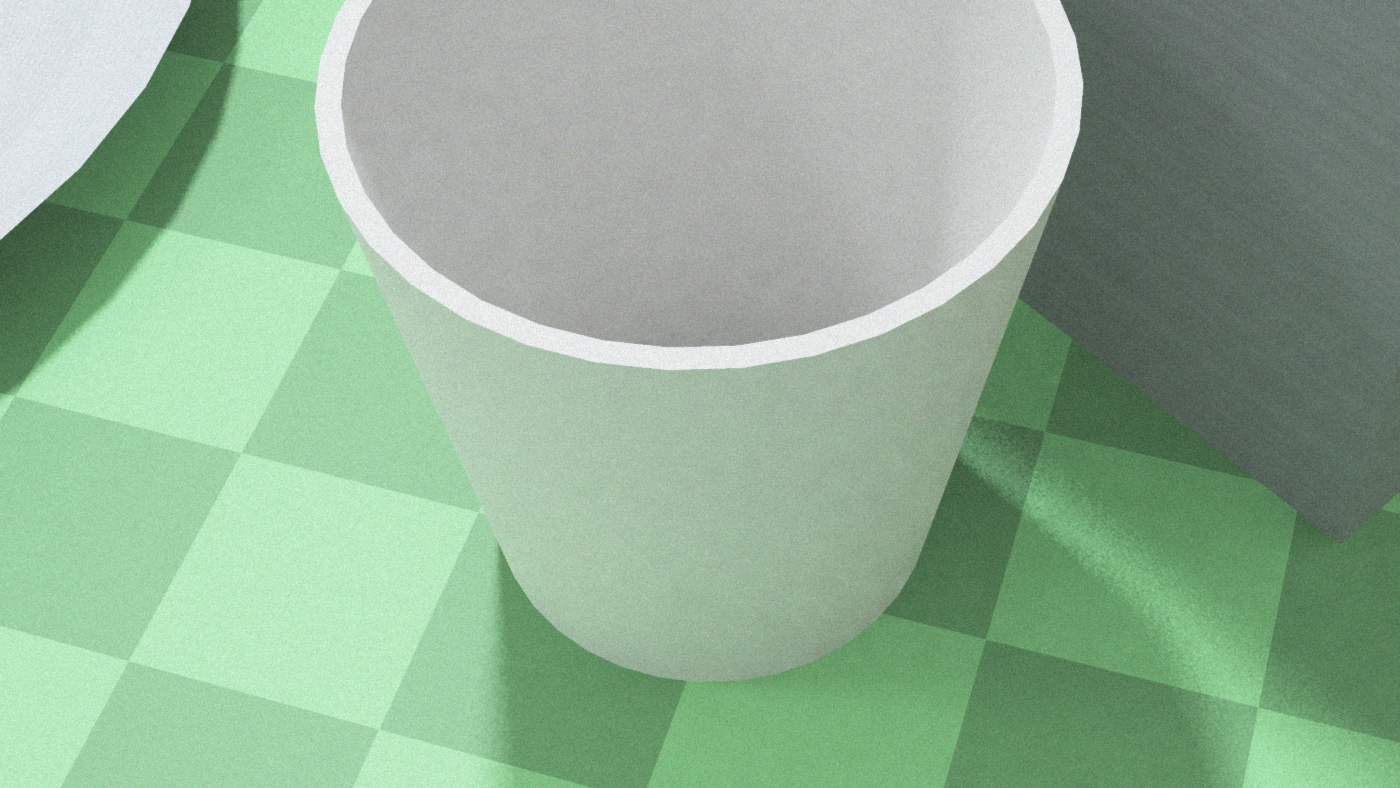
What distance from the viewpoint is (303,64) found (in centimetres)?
39.6

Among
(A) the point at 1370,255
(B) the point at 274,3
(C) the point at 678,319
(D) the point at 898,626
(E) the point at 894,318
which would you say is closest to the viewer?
(E) the point at 894,318

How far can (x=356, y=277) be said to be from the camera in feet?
1.202

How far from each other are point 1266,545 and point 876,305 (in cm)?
6.4

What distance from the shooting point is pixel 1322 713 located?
1.031 feet

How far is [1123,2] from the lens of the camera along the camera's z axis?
0.991ft

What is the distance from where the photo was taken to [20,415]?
0.351 metres

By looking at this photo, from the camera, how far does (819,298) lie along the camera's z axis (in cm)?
34.3

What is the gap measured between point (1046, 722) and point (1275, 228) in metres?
0.072

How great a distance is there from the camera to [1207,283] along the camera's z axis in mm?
321

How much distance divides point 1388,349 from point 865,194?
0.073 m

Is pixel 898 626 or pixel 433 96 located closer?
pixel 433 96

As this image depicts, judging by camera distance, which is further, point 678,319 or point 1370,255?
point 678,319

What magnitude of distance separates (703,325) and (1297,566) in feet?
0.304

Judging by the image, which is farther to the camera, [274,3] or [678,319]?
[274,3]

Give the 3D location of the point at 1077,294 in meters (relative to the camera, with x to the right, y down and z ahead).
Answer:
(0.056, -0.015, 0.347)

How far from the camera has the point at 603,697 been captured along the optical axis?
31.9cm

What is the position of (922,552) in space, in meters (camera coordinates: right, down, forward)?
(0.031, 0.022, 0.332)

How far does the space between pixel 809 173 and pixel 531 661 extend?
0.078 m

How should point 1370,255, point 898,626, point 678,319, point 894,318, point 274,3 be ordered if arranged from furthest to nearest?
point 274,3 → point 678,319 → point 898,626 → point 1370,255 → point 894,318

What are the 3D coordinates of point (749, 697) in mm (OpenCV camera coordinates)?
(7, 41, 318)

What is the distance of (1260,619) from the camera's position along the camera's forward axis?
32.4cm

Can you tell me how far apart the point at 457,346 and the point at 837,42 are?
8.1cm
